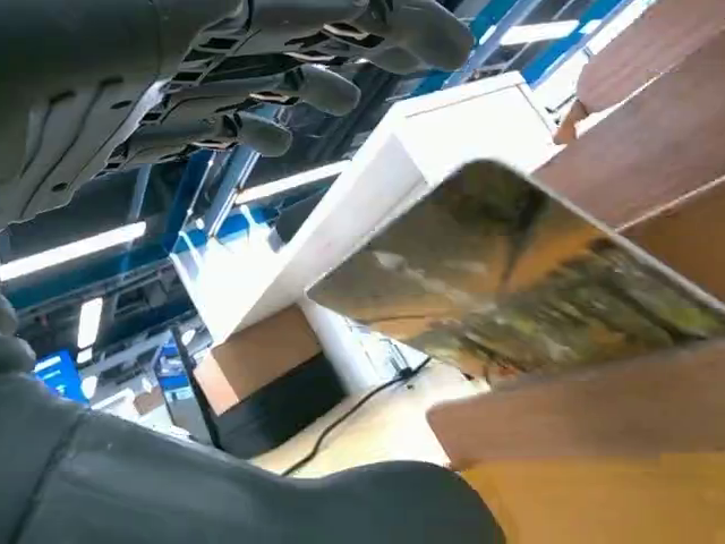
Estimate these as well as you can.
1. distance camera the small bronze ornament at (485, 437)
not in this picture
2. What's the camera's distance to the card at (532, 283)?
6.9 cm
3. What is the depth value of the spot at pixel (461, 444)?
11.8 cm
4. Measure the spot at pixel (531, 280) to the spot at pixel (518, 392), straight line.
3.6 cm
